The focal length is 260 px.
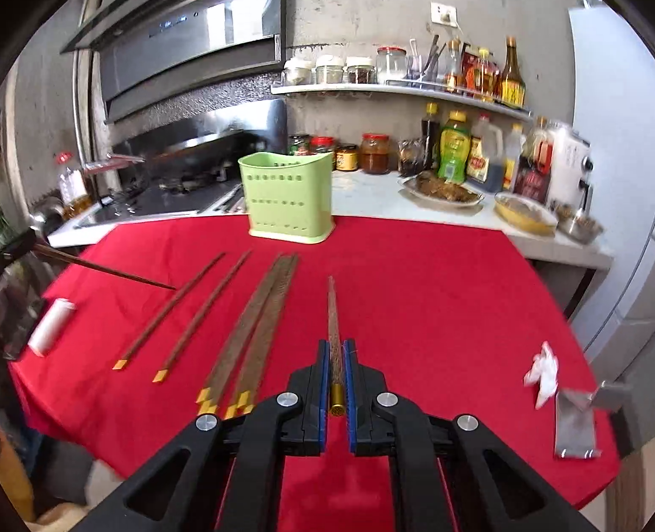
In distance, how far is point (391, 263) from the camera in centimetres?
36.9

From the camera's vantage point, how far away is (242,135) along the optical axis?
27.82 inches

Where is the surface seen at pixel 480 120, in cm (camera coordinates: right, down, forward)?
(49.0, -48.9, 64.9)

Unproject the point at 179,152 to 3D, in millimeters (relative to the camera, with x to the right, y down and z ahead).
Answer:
(-388, -305, 561)

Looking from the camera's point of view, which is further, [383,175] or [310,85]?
[383,175]

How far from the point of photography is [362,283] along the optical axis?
33.4 centimetres

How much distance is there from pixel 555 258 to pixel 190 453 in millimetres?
745

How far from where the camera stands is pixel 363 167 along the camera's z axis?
0.80 m

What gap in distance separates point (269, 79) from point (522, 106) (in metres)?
0.82

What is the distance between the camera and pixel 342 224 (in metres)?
0.48

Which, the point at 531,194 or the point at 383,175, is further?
the point at 383,175

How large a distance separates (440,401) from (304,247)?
29.6 cm

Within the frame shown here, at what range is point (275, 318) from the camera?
28.2cm

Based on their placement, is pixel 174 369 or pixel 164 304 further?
pixel 164 304

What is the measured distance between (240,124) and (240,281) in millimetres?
743

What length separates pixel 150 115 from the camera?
0.80m

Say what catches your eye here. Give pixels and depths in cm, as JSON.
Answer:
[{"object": "bright red cloth", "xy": [416, 282], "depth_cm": 33.1}, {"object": "pale green holder", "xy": [287, 197], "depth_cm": 38.9}]

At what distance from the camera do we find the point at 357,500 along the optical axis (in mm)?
129
